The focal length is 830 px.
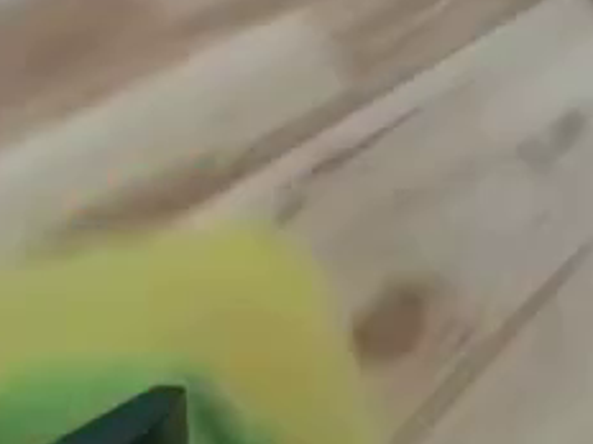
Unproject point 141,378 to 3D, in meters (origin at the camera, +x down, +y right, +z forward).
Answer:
(0.041, -0.039, 0.214)

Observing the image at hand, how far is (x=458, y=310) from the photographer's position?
0.870 ft

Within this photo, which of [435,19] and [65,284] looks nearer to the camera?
[65,284]

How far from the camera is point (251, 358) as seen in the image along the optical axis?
0.757 feet

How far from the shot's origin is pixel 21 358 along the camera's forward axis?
0.684ft

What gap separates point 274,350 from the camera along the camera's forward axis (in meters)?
0.234

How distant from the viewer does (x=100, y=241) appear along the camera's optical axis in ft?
0.757

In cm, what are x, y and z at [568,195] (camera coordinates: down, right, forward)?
(-1.0, 10.4, 30.9)

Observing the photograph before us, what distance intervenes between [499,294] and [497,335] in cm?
1.6

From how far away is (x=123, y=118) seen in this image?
0.827 ft

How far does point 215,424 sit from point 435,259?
0.097 metres

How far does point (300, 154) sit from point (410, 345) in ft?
0.233

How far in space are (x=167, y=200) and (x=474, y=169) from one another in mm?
114

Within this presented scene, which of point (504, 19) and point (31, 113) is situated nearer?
point (31, 113)

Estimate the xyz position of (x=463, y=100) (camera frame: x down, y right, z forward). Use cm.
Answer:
(-4.5, 6.3, 31.0)

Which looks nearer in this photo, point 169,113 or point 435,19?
point 169,113

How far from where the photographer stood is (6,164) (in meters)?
0.231

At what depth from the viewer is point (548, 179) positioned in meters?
0.309

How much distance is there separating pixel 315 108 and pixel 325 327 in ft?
0.259

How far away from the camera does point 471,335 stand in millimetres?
262

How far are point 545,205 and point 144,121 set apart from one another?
5.79 inches
